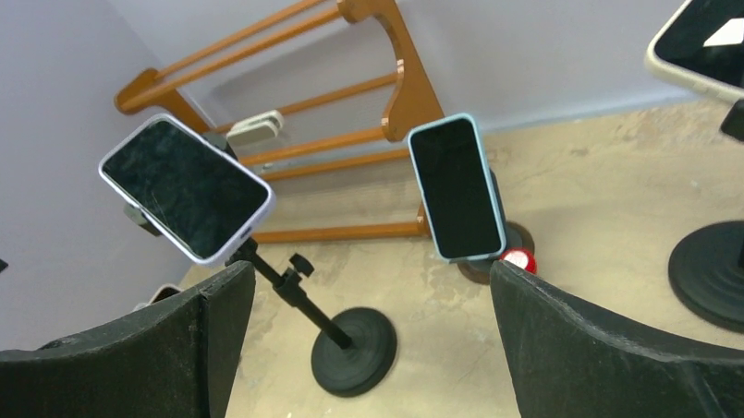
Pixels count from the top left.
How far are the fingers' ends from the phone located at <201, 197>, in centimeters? I'd put it at 20 cm.
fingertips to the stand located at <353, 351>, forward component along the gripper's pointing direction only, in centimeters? The stand located at <353, 351> is 10 cm ahead.
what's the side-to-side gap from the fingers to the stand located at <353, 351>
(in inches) Approximately 1 in to the left.
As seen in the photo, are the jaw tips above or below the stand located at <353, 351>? In the photo, the jaw tips are above the stand located at <353, 351>.
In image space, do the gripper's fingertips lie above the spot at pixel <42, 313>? Yes.
